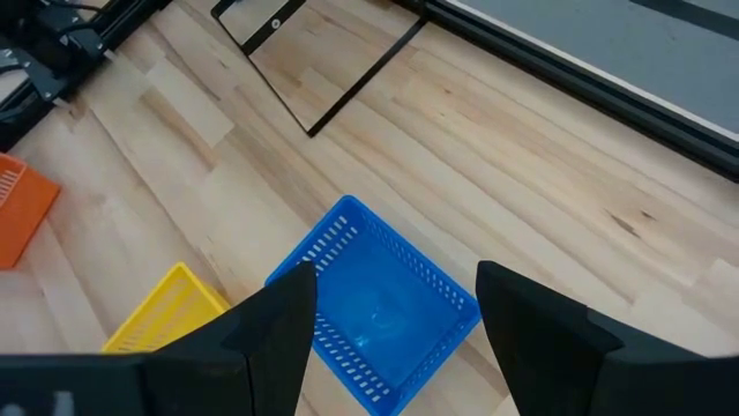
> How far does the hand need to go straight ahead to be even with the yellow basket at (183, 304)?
About 9.0 inches, forward only.
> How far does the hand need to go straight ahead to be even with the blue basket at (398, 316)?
About 7.6 inches, forward only.
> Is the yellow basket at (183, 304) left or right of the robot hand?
Looks like left.
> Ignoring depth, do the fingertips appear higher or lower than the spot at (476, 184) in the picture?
The fingertips are lower in the picture.
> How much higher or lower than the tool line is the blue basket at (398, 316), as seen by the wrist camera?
Should be 6.2 inches down.
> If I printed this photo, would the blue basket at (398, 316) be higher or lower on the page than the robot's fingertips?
The blue basket at (398, 316) is lower in the photo.
